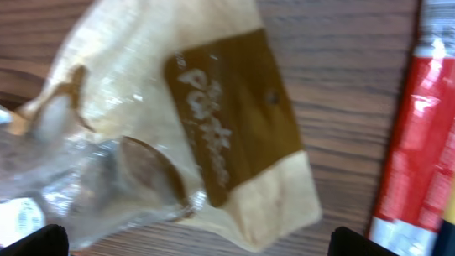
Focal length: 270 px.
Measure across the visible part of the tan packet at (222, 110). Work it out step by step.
Physical size ≈ 14.0 cm
Endpoints: (83, 17), (310, 170)
Size in the image = √((310 - 83)² + (170 - 17)²) = 274 px
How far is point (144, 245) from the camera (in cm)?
18.2
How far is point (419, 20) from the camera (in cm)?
12.4
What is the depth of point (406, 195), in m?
0.138
